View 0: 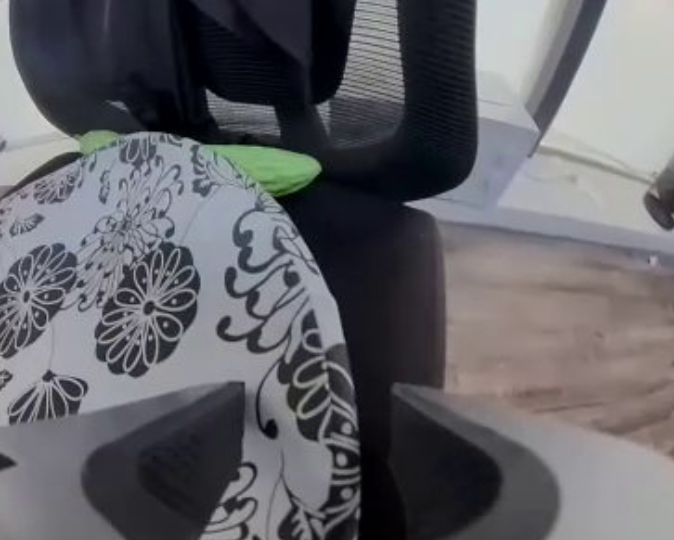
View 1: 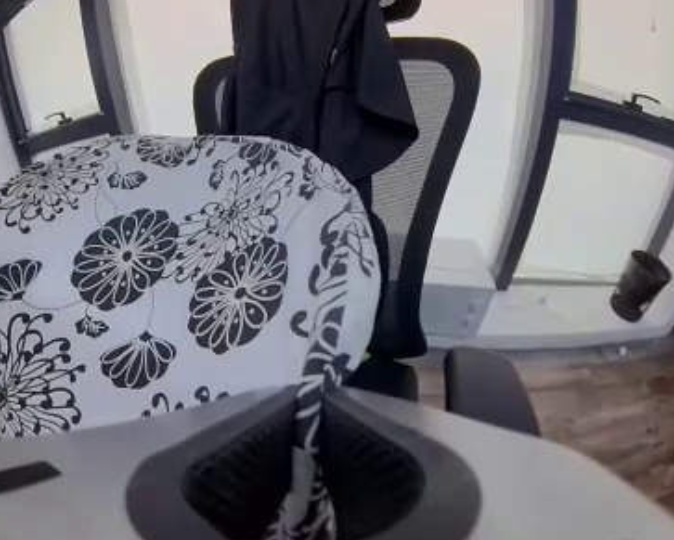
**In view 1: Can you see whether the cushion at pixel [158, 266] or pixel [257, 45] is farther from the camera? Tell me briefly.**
Looks like pixel [257, 45].

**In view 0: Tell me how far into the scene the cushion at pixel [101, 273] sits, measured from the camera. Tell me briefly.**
Roughly 0.143 metres from the viewpoint.

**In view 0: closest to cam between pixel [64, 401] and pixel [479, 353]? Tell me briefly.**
Pixel [64, 401], I think.

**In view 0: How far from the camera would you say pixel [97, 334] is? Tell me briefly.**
Somewhere near 0.130 metres.

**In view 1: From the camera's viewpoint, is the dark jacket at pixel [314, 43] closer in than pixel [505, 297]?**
Yes

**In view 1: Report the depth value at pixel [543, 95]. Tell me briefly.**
Estimated at 0.743 metres.

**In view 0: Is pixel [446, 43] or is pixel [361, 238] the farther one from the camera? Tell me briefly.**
Pixel [361, 238] is further.

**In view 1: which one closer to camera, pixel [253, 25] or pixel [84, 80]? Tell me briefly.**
Pixel [253, 25] is closest.

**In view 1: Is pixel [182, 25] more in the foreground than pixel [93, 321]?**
No

